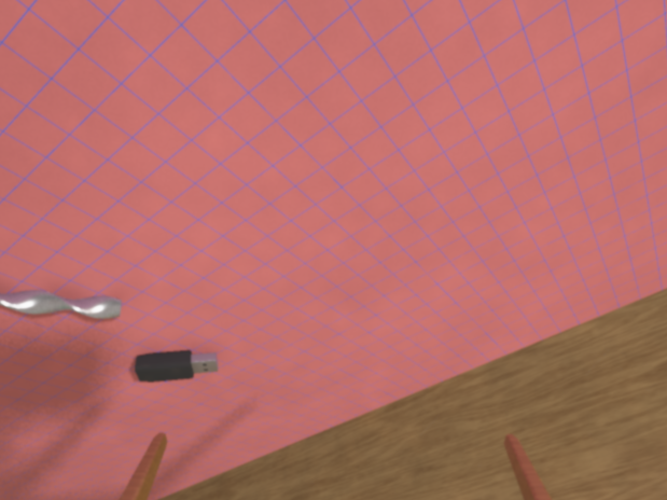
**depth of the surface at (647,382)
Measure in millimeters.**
447mm

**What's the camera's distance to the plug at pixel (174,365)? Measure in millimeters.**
203mm

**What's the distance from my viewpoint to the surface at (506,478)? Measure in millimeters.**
477mm

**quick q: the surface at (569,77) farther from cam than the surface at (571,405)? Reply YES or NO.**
NO

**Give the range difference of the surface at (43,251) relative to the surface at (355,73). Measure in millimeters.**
30mm

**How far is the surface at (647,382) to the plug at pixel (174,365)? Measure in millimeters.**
475mm

